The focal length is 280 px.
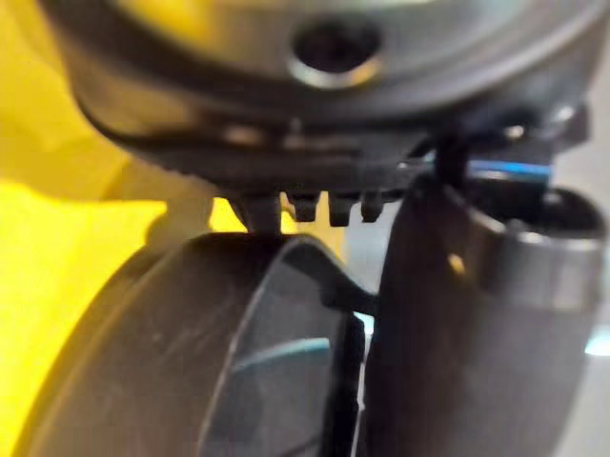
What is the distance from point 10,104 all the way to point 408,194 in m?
0.074

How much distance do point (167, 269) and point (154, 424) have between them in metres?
0.031

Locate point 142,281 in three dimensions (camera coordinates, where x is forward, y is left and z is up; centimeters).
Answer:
(6.5, 4.0, -0.9)

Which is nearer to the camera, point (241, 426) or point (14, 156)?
point (14, 156)

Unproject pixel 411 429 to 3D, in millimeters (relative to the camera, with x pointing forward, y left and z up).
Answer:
(60, -20, -40)

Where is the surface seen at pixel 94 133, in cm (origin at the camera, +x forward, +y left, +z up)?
(6.1, 4.8, 2.4)

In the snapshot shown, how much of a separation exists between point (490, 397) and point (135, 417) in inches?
2.39

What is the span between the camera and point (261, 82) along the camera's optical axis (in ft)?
0.137

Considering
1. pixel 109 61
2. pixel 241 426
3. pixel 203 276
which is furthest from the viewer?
pixel 241 426

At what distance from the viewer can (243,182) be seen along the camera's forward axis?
0.063 metres

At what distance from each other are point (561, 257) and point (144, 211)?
0.294 ft

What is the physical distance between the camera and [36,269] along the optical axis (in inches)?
2.13

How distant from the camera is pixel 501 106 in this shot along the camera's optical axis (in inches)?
1.77

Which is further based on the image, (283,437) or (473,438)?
(283,437)

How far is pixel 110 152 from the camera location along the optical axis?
65mm

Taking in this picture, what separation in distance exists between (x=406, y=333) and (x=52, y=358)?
0.074 metres

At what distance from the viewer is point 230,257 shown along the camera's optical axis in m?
0.066

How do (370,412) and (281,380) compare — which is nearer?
(370,412)

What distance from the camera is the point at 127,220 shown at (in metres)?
0.071

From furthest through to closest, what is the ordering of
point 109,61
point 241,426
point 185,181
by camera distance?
point 241,426, point 185,181, point 109,61

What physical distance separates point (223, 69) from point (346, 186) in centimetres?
3.3

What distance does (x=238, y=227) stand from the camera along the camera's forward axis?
0.383 ft

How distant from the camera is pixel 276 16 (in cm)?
3.7
